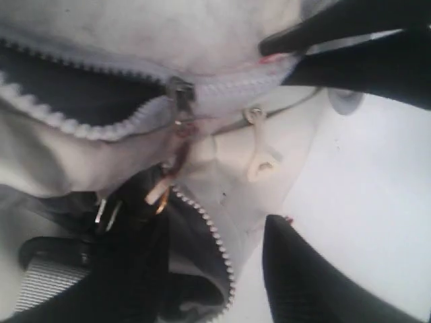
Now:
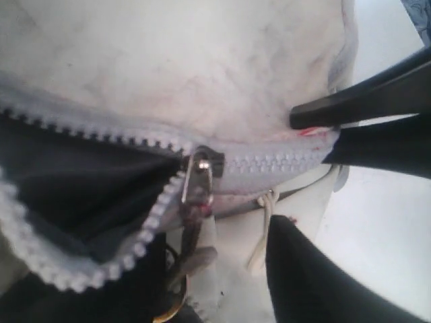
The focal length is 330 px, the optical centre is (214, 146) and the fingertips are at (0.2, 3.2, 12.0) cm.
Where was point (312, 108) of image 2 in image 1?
[275, 37]
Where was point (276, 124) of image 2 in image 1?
[249, 53]
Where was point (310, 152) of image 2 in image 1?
[266, 77]
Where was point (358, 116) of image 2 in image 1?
[311, 40]
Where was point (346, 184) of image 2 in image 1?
[360, 106]
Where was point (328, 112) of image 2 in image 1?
[286, 39]
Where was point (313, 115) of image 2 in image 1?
[275, 43]
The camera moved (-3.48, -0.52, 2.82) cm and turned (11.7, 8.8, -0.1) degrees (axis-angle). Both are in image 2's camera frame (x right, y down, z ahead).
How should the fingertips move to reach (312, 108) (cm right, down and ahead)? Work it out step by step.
In image 1: (275, 37)
Lens distortion: small
With the camera's turn undone = (275, 37) rotated by (-11.7, -8.8, 0.1) degrees = (222, 109)
Shift in x = 222 - 312 = -90 px
Pixels from centre = 222 - 214 = 8 px
Depth = (focal length × move right - pixels from centre × move ahead) / shift = (330 × (-3.48) - 8 × 2.82) / (-90) = (-1148.4 - 22.56) / (-90) = -1170.96 / (-90) = 13.0 cm
Right of the camera = (x - centre x) × depth / focal length = (312 - 214) × 13.0 / 330 = 3.9 cm
Down from the camera = (y - centre y) × depth / focal length = (108 - 146) × 13.0 / 330 = -1.5 cm
Offset = (right, down, depth) - fingertips = (3.9, -1.5, 13.0) - (0.2, 3.2, 12.0) = (3.7, -4.7, 1.0) cm
If I closed now, would that point be between the fingertips? no
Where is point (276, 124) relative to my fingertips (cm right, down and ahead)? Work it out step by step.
In image 1: (249, 53)
Lens distortion: small
With the camera's turn undone = (249, 53) rotated by (-11.7, -8.8, 0.1) degrees = (198, 123)
Shift in x = 198 - 276 = -78 px
Pixels from centre = 198 - 214 = -16 px
Depth = (focal length × move right - pixels from centre × move ahead) / shift = (330 × (-3.48) - (-16) × 2.82) / (-78) = (-1148.4 - (-45.12)) / (-78) = -1103.28 / (-78) = 14.1 cm
Right of the camera = (x - centre x) × depth / focal length = (276 - 214) × 14.1 / 330 = 2.6 cm
Down from the camera = (y - centre y) × depth / focal length = (124 - 146) × 14.1 / 330 = -0.9 cm
Offset = (right, down, depth) - fingertips = (2.6, -0.9, 14.1) - (0.2, 3.2, 12.0) = (2.4, -4.1, 2.1) cm
If I closed now, would that point be between the fingertips? no
